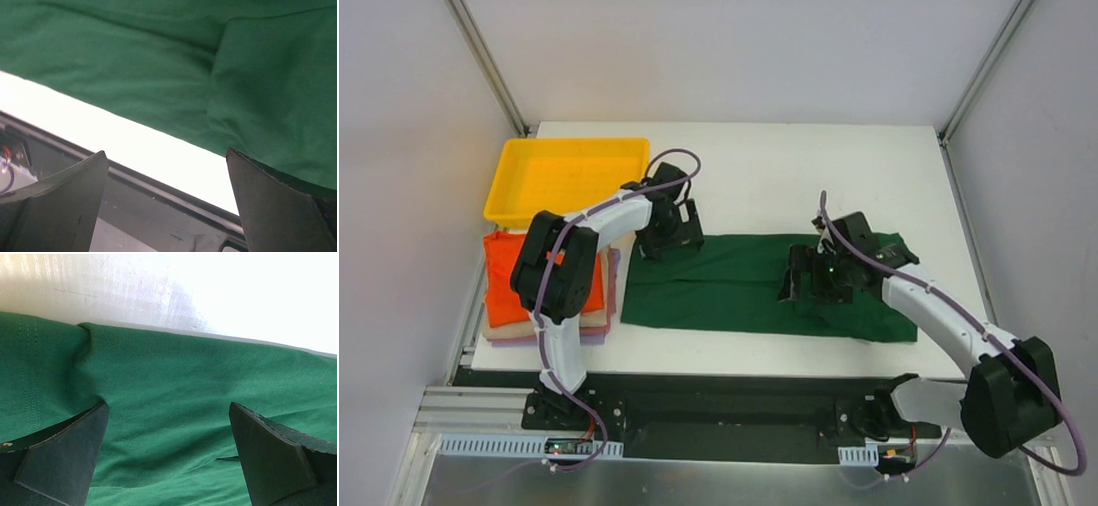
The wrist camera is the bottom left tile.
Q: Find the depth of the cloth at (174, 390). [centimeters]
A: 15.1 cm
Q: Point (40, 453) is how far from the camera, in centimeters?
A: 7.3 cm
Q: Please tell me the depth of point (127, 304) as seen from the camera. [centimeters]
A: 12.4 cm
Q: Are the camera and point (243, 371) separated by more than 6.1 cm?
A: Yes
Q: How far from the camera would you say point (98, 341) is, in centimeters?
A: 11.5 cm
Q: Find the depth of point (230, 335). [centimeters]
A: 14.8 cm
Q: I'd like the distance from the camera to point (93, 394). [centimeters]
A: 13.6 cm
